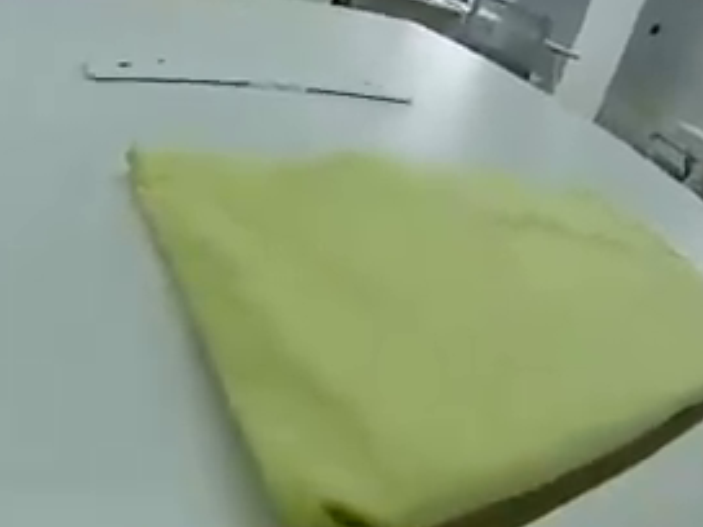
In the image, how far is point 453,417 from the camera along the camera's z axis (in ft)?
0.523

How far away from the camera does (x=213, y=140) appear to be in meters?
0.304

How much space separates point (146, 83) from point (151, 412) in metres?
0.300

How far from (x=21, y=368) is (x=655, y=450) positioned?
230 mm

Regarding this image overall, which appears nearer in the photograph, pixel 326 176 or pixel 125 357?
pixel 125 357

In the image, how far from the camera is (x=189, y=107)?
0.341 m

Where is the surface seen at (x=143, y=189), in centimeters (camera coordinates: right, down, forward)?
(-9.3, -3.4, 23.1)

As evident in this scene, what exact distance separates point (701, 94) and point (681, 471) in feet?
17.116

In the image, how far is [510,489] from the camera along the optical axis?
0.146 meters

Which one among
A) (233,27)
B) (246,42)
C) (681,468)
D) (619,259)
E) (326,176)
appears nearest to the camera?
(681,468)

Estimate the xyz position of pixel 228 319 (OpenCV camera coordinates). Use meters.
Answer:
(-0.040, 0.018, 0.174)

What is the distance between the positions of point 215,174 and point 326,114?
16.5cm

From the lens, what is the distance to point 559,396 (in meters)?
0.186

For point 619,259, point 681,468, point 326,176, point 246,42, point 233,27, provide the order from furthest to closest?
point 233,27 > point 246,42 > point 619,259 > point 326,176 > point 681,468

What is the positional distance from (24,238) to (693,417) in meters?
0.303

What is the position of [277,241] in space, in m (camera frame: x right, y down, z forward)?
(-0.029, -0.009, 0.217)

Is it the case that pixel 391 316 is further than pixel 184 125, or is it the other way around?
pixel 184 125

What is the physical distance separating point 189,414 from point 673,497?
176 millimetres

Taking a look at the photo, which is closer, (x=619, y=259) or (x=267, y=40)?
(x=619, y=259)

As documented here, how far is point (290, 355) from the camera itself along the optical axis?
16.4cm

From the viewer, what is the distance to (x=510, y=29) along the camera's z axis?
269.2 cm

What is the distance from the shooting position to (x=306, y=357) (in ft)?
0.538

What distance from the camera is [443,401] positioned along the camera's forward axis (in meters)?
0.164
